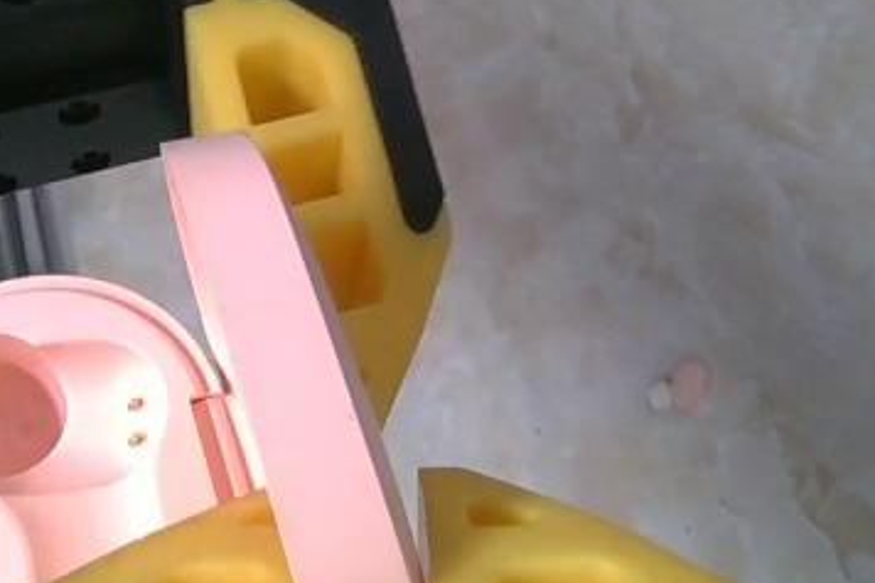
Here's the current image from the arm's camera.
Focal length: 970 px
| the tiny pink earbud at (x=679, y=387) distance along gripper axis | 26.8 centimeters |
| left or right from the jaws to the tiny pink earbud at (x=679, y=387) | Right |
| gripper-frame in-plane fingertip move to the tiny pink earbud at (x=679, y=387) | Right by 13.0 centimeters; down by 20.4 centimeters |
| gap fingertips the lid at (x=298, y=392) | 3.1 centimeters |
